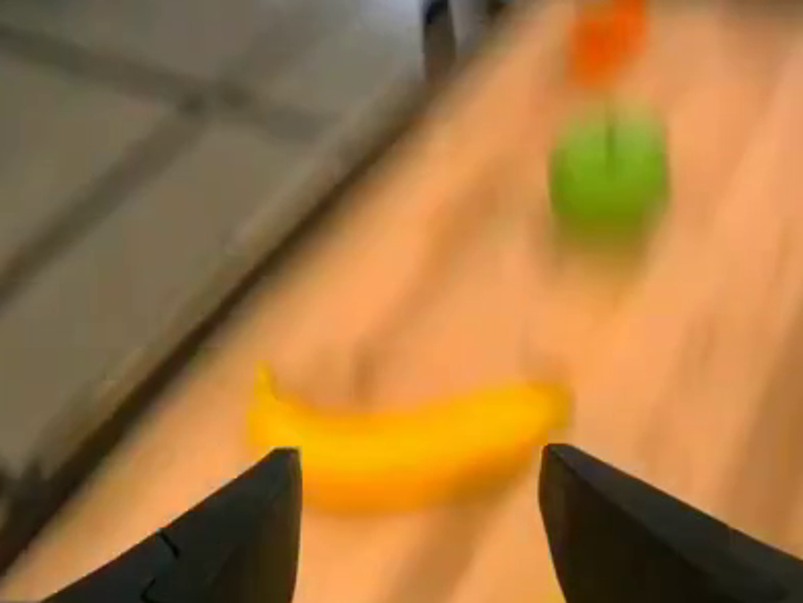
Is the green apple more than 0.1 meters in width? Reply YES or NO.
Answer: NO
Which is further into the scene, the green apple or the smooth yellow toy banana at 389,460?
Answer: the green apple
